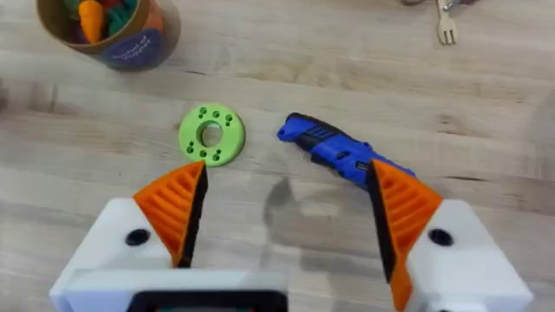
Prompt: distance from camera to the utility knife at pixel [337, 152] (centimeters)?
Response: ~37 centimeters

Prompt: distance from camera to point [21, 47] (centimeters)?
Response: ~50 centimeters

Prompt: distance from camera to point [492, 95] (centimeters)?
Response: ~44 centimeters

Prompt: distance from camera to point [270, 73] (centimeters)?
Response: ~47 centimeters

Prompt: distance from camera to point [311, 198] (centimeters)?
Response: ~43 centimeters

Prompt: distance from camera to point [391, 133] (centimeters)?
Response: ~44 centimeters

